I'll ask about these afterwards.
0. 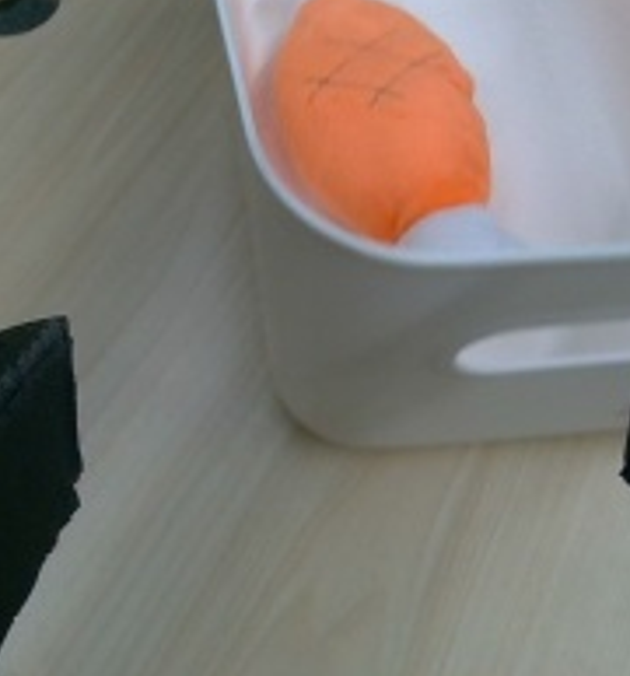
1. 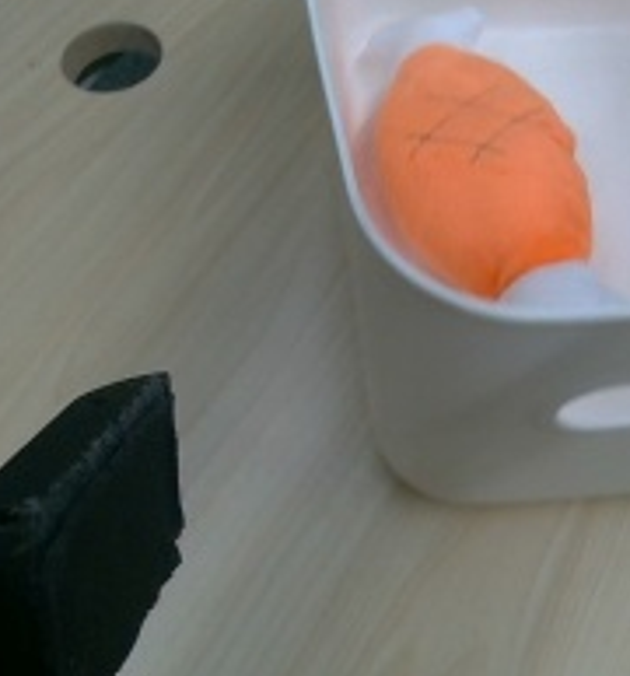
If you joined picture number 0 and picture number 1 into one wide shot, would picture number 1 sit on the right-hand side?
No.
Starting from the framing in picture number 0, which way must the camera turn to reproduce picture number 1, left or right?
Left.
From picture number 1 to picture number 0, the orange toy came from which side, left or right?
Right.
